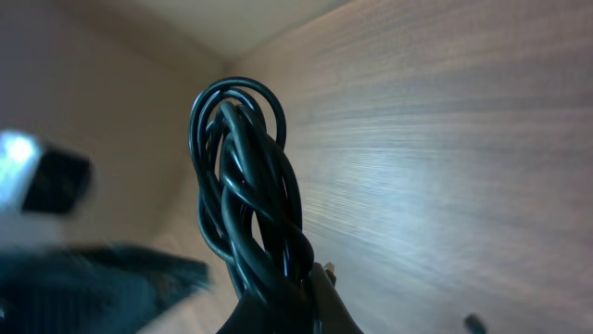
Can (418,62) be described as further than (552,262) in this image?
Yes

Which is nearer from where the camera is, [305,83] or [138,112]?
[305,83]

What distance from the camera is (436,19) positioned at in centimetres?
36.2

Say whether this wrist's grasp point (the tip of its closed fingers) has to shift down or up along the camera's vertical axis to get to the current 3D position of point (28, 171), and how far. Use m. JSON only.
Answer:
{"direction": "up", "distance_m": 0.032}

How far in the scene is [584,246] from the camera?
7.80 inches

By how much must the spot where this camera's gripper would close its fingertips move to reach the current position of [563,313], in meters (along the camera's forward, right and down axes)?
(0.100, 0.176, 0.061)

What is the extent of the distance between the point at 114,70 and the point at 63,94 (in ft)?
0.44

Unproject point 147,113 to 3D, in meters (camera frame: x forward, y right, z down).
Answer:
(0.855, -0.416, -0.150)

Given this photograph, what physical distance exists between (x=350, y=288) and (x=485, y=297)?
0.430 ft

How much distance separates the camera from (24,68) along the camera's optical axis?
27.36 inches

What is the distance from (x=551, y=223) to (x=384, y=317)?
6.28 inches

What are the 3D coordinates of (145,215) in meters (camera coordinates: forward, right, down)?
(0.884, -0.436, 0.146)

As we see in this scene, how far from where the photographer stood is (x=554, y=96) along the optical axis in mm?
240

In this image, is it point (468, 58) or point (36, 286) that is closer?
point (36, 286)

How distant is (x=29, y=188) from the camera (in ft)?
0.55

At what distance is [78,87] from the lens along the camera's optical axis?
29.71 inches

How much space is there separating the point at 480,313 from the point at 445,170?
12.5 cm

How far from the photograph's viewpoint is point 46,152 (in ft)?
0.58

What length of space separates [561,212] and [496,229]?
43 millimetres

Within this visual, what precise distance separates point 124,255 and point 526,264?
0.925 ft

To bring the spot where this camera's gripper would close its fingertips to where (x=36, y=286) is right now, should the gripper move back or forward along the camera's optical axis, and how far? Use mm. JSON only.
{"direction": "forward", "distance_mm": 40}

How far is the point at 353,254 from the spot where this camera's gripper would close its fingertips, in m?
0.26

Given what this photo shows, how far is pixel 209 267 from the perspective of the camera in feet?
1.89

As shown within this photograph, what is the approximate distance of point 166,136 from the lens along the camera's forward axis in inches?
35.07

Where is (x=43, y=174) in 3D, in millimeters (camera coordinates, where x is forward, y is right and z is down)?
(174, -147, 5)

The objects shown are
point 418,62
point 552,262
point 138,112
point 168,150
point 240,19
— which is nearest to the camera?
point 552,262

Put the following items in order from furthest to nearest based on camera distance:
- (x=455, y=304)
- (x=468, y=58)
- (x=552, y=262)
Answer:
(x=468, y=58) > (x=455, y=304) > (x=552, y=262)
